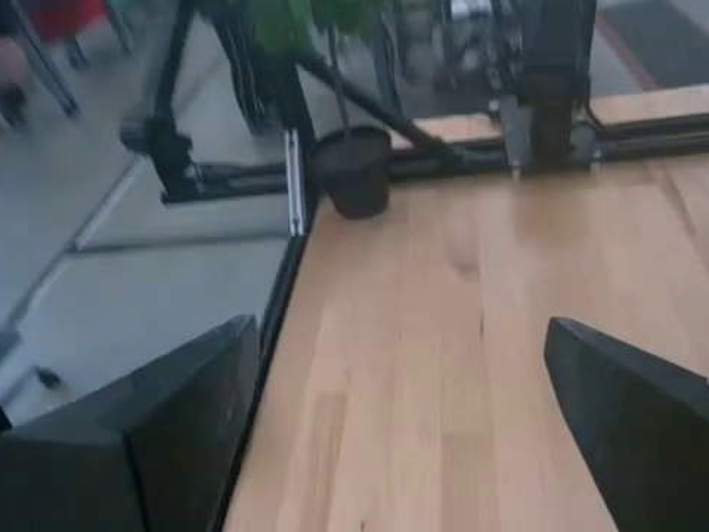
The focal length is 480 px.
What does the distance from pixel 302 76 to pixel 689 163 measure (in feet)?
1.77

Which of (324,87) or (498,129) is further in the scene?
(498,129)

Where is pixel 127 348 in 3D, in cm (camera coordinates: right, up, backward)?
(-82.1, -29.6, -171.6)

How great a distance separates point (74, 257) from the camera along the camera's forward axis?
2204mm

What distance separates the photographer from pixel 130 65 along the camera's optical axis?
4.05 metres

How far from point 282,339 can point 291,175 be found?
0.846ft

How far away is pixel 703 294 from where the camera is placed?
1.598 ft

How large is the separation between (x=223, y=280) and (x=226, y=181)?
114.2 cm

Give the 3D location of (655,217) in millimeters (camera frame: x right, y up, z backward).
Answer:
(371, 59, -577)

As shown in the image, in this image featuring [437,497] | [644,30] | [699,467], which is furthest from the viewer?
[644,30]

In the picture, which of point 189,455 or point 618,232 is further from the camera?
point 618,232

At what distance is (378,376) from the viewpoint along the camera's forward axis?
0.50 m

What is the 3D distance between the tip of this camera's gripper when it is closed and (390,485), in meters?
0.35

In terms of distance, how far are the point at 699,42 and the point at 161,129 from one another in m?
2.89

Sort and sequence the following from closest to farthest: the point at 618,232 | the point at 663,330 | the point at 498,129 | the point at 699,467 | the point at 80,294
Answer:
the point at 699,467 < the point at 663,330 < the point at 618,232 < the point at 498,129 < the point at 80,294

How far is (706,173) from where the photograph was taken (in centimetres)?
61.5

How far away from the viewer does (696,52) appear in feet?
7.76

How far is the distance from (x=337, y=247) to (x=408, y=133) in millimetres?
197

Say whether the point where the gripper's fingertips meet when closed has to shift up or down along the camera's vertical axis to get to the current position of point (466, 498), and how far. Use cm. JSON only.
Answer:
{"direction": "down", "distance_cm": 17.6}

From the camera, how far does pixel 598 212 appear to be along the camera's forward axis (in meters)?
0.61

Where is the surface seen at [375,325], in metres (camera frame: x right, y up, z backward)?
(0.024, -0.069, -0.548)

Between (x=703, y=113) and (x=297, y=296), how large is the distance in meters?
0.64

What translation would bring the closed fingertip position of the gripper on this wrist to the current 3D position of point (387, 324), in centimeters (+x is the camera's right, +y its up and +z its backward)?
(2.6, -4.9, -43.5)

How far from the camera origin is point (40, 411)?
1.57 m

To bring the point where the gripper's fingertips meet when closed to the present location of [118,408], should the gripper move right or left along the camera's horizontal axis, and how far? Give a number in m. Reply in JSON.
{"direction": "left", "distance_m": 0.043}

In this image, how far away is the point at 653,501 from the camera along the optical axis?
0.242 ft
